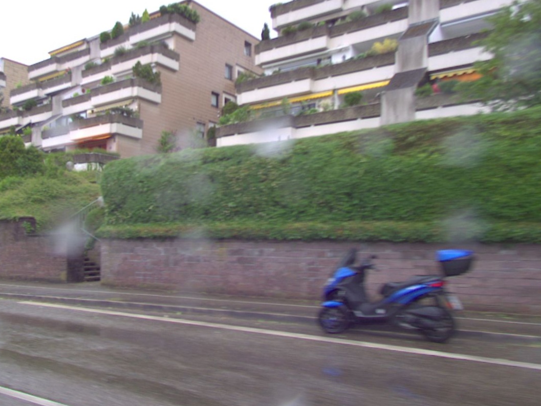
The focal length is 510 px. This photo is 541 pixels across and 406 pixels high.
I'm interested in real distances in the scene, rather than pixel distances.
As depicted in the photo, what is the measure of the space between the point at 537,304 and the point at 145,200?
30.2 ft

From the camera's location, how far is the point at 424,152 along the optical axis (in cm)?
1059

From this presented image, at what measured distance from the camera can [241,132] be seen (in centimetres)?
2667

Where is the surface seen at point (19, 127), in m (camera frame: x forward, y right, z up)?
(41.45, -21.46, 6.34)

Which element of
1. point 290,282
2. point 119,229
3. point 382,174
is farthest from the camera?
point 119,229

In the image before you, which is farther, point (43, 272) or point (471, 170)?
point (43, 272)

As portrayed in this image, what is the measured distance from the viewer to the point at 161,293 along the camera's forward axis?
12217mm

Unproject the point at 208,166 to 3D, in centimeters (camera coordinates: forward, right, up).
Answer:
(1296, -161, 89)

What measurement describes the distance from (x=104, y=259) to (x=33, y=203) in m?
3.86

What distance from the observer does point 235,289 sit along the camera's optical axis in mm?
12345

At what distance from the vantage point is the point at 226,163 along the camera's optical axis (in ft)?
41.8

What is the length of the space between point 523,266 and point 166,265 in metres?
7.99

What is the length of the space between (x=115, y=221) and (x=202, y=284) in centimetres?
345

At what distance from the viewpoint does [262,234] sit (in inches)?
470

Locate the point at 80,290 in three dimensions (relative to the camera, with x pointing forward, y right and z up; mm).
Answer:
(13162, -5149, -2277)

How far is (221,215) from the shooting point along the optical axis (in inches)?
500

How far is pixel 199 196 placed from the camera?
510 inches

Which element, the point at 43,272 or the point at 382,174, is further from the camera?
the point at 43,272

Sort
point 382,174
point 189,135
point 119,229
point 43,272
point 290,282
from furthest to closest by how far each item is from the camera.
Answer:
point 189,135 > point 43,272 > point 119,229 > point 290,282 > point 382,174

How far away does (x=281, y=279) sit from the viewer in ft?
39.0

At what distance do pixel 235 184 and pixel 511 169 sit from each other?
571 centimetres

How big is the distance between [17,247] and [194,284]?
24.9 feet

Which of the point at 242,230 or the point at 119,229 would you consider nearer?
the point at 242,230
